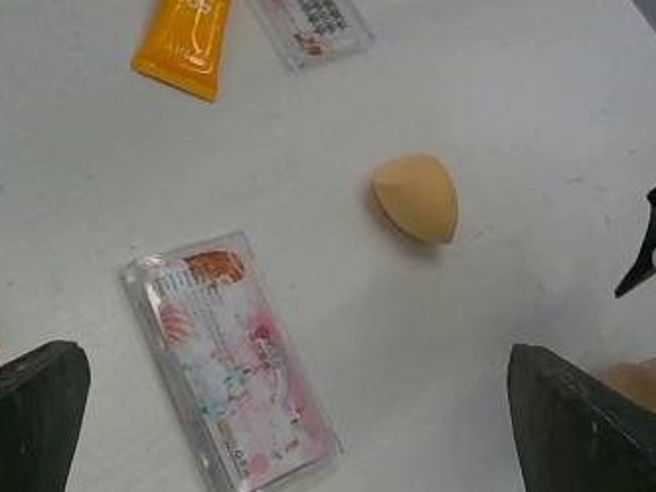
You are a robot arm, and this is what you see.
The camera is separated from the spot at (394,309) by 16.6 inches.
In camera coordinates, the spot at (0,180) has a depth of 13.3 inches.
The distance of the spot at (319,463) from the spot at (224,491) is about 2.1 inches.
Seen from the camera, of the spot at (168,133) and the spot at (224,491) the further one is the spot at (168,133).
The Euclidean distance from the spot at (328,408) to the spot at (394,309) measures 2.9 inches.
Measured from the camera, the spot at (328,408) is 14.8 inches away.
